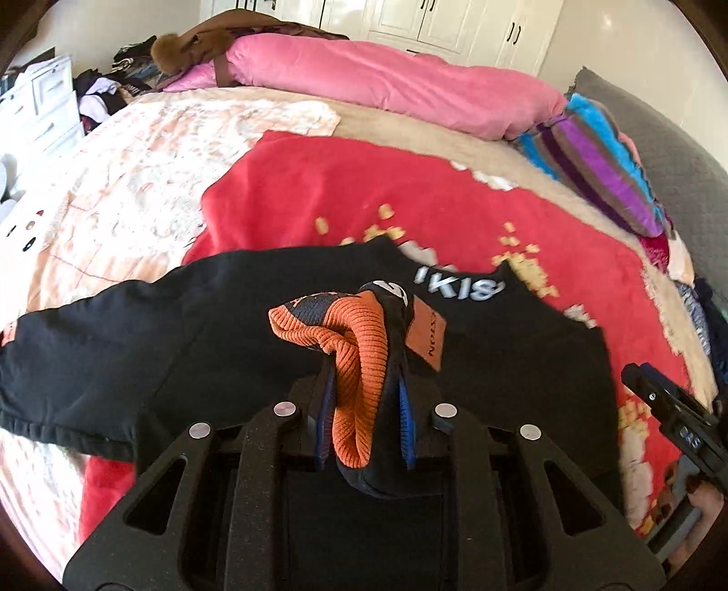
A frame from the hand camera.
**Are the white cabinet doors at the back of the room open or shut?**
Shut

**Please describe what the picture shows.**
A gripper holds a bunched-up part of a black garment with orange ribbed fabric over a bed covered with a red patterned blanket, with a pink bundle of bedding and white cabinets in the background.

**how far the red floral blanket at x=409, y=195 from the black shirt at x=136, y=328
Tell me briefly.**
Around 0.312 m.

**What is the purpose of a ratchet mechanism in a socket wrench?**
It allows the handle to swing back without turning the fastener, so that the tool need not be repositioned after each stroke.

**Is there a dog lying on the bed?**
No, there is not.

